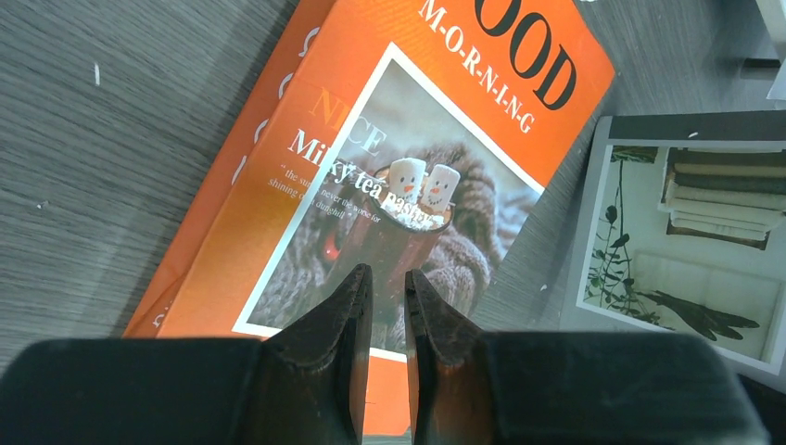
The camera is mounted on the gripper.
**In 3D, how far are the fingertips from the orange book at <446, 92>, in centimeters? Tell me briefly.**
Measured from the fingertips, the orange book at <446, 92> is 9.3 centimeters away.

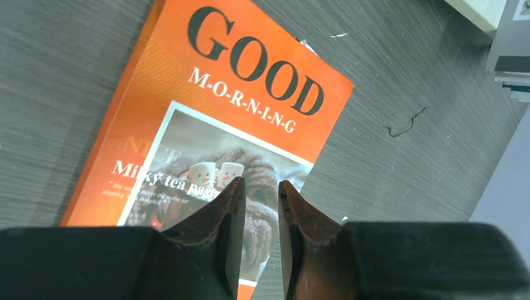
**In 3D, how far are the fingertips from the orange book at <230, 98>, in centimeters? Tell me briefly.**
Measured from the fingertips, the orange book at <230, 98> is 8.1 centimeters away.

